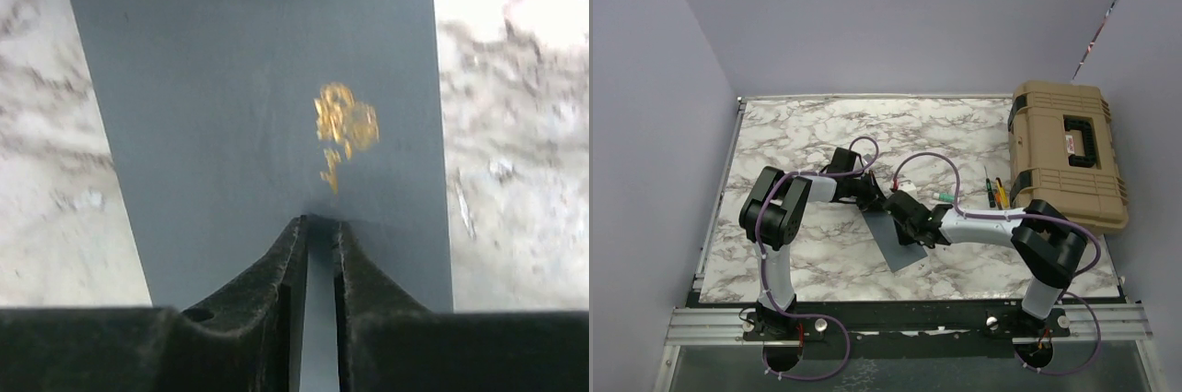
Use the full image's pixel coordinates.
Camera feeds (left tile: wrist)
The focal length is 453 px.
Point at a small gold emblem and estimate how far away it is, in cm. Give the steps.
Location: (344, 126)
Endpoints: (319, 139), (378, 134)
Apparent size = √((378 - 319)² + (139 - 134)²) = 59 px
Real size ≈ 1.9 cm
Depth = focal length · real size / apparent size = 453 · 1.9 / 59 = 14.6 cm
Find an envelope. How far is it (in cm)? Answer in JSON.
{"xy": [246, 68], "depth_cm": 14.1}
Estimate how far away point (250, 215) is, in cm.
15.6
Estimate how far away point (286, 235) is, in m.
0.134
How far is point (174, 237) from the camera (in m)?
0.162
